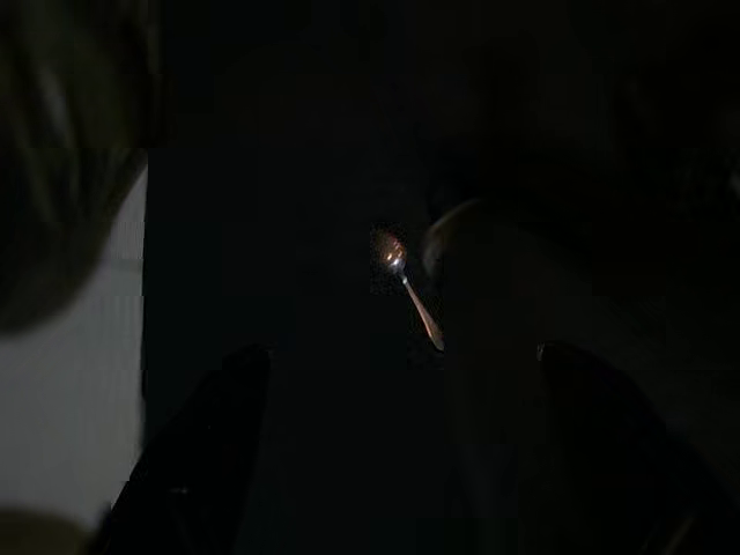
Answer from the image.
[request] How far into the scene is the point at (417, 158), counting from the camera?
[reply] 24.0 inches
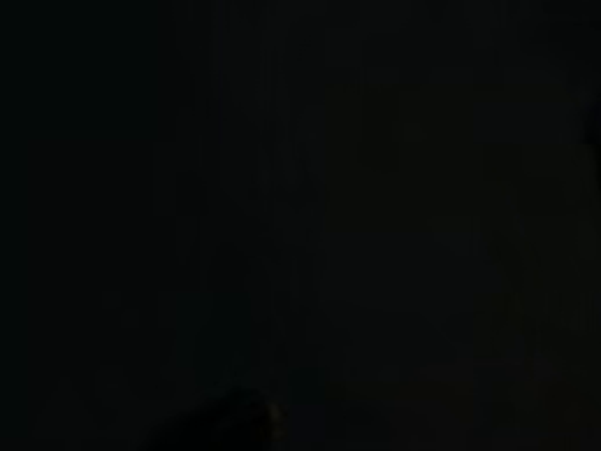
[request] How far into the scene is the point at (476, 224), counting from the camera?
[reply] 25.8 inches
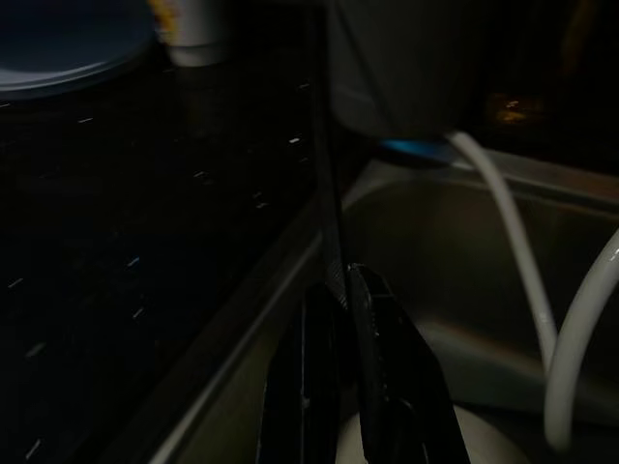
[request] How far into the scene is the point at (362, 119), counting from the camera?
[reply] 11.0 inches
